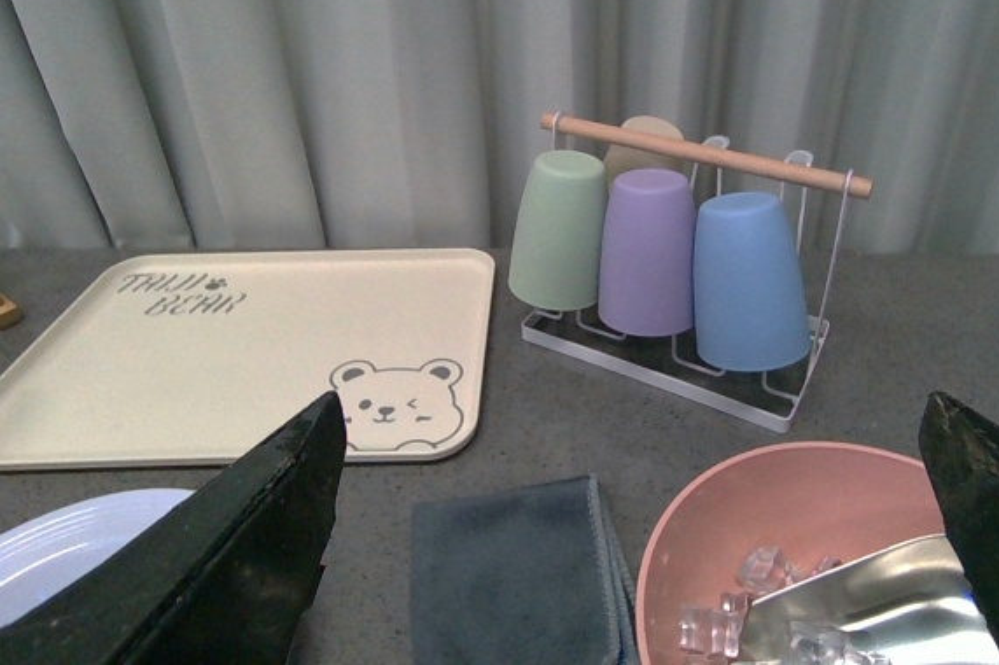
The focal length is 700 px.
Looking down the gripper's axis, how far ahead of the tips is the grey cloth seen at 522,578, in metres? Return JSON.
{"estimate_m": 0.173}
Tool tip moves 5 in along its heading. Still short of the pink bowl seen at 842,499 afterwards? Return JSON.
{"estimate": true}
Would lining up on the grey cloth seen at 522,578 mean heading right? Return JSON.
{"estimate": false}
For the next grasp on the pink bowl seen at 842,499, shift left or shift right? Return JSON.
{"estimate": "right"}
